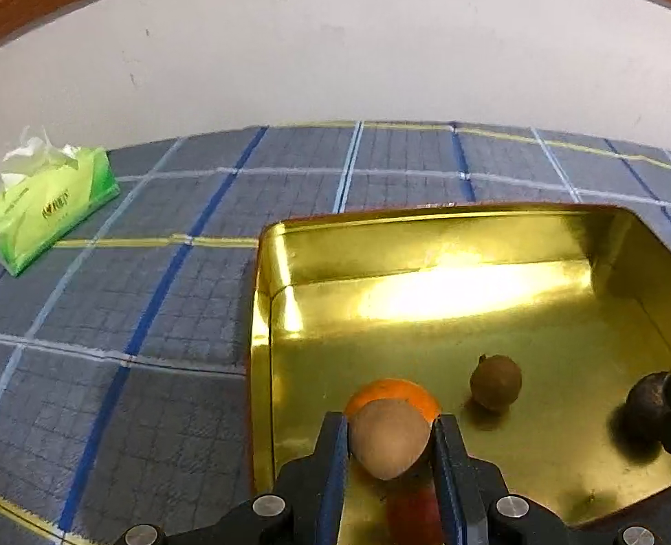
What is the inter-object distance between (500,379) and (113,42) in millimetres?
671

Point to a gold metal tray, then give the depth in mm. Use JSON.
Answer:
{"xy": [441, 216], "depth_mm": 235}

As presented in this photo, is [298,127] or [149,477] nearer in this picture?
[149,477]

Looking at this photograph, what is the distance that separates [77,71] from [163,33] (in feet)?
0.553

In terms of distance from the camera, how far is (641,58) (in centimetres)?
46.1

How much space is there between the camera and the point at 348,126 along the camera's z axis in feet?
1.490

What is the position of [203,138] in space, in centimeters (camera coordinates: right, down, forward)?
(-15.7, -15.8, 46.3)

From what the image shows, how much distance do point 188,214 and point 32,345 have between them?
16.3cm

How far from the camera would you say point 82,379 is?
21.6 cm

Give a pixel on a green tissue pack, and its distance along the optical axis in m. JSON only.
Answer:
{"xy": [49, 205], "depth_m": 0.310}

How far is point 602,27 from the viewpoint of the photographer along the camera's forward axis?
1.470 ft

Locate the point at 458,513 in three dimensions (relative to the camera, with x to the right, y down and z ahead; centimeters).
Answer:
(2.3, 4.6, 6.9)

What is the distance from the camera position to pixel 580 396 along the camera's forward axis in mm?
185

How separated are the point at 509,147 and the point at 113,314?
0.398 meters

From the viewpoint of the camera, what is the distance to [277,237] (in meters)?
0.228

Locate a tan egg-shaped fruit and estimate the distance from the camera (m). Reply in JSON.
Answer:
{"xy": [386, 442], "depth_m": 0.103}

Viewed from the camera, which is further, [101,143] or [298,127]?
[101,143]

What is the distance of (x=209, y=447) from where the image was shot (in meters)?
0.182

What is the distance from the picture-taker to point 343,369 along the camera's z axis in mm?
211

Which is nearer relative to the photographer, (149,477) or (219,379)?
(149,477)
